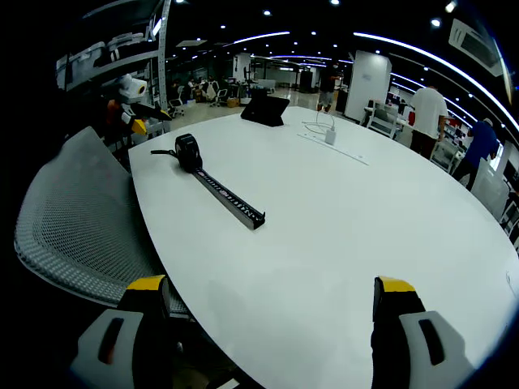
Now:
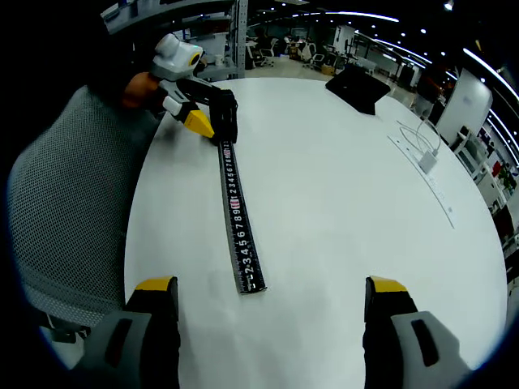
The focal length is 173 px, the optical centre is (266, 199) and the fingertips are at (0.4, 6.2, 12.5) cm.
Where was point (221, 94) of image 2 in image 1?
[181, 139]
